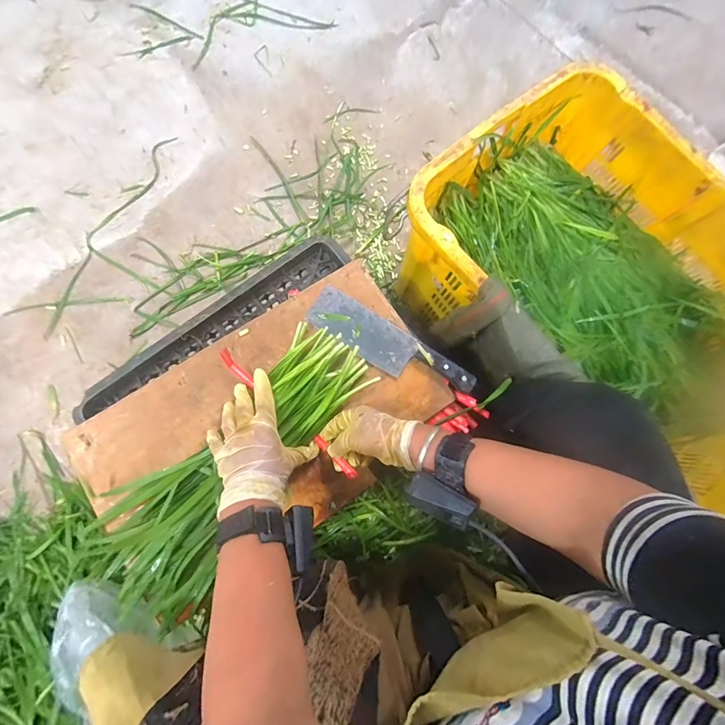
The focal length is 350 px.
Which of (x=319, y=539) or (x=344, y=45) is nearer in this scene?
(x=319, y=539)

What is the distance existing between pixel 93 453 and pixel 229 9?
1.392 metres

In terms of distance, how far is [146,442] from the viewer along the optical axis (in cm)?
51.3

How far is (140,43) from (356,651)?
158.0cm

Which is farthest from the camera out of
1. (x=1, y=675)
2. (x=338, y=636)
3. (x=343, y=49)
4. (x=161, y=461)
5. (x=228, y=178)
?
(x=343, y=49)

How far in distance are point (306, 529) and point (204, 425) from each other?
22.3 centimetres

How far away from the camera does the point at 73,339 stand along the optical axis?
32.61 inches

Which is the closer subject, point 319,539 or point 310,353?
point 310,353

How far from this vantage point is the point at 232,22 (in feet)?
3.611

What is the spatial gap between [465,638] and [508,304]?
422mm

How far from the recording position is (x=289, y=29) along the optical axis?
1.117 m

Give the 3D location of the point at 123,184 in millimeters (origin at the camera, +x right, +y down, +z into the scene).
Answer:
(-632, -470, 935)

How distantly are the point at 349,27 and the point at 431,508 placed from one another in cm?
146.6

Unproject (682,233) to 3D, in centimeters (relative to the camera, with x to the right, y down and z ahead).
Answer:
(65.5, -26.5, 72.5)

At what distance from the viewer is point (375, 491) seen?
2.148ft

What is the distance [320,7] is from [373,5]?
189 mm

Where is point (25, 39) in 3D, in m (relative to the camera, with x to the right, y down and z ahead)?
(-0.993, -0.951, 1.040)

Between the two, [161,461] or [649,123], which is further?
[649,123]

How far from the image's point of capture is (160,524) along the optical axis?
17.91 inches

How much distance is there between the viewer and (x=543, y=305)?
666 millimetres

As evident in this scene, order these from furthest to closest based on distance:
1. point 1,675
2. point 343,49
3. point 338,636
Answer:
point 343,49
point 1,675
point 338,636

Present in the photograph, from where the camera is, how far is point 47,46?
3.393 ft

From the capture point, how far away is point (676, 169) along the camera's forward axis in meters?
0.654
